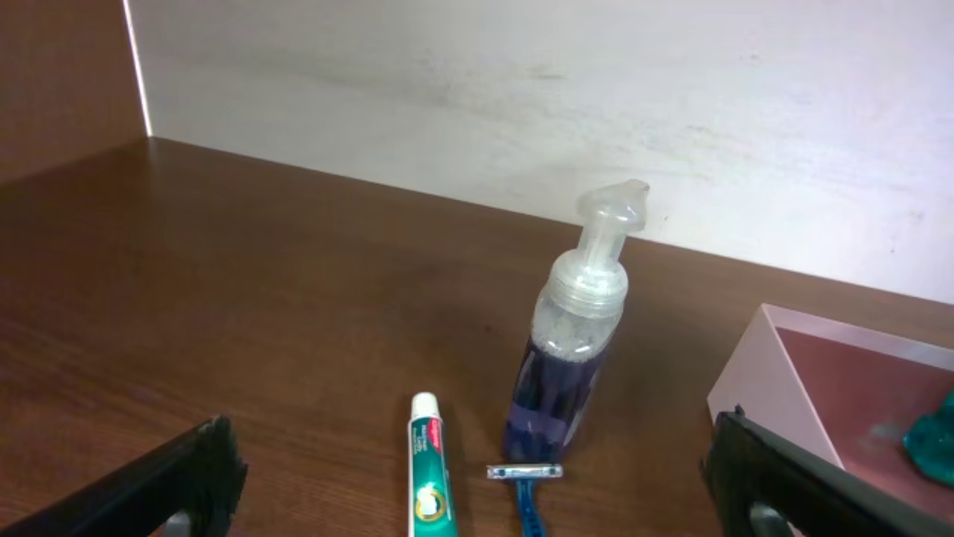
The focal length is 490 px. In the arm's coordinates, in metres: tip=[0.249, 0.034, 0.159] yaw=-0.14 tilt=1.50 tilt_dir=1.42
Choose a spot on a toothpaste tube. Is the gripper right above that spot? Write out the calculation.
Toothpaste tube: at (425, 479)
Spot straight below the gripper: below the picture
Gap right in the picture: about -0.003 m
Gap up in the picture: about 0.103 m
Picture right, in the arm's axes = (cos(yaw), sin(yaw)) = (cos(-0.14), sin(-0.14)) = (0.990, -0.140)
Picture up, in the arm's axes = (-sin(yaw), cos(yaw)) = (0.140, 0.990)
Move = gap right * picture right + gap up * picture up = -0.003 * (0.990, -0.140) + 0.103 * (0.140, 0.990) = (0.011, 0.102) m
Goal = tip + move = (0.249, 0.034) + (0.011, 0.102) = (0.260, 0.136) m
Length of the move = sqrt(0.011^2 + 0.102^2) = 0.103 m
Lined up (within 0.02 m)? 0.103 >= 0.02, so no
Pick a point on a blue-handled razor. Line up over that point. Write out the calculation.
Blue-handled razor: at (522, 475)
Spot straight below the gripper: below the picture
Gap right in the picture: about 0.054 m
Gap up in the picture: about 0.120 m
Picture right, in the arm's axes = (cos(yaw), sin(yaw)) = (cos(-0.14), sin(-0.14)) = (0.990, -0.140)
Picture up, in the arm's axes = (-sin(yaw), cos(yaw)) = (0.140, 0.990)
Move = gap right * picture right + gap up * picture up = 0.054 * (0.990, -0.140) + 0.120 * (0.140, 0.990) = (0.070, 0.111) m
Goal = tip + move = (0.249, 0.034) + (0.070, 0.111) = (0.319, 0.145) m
Length of the move = sqrt(0.070^2 + 0.111^2) = 0.131 m
Lined up before the move (within 0.02 m)? 0.131 >= 0.02, so no
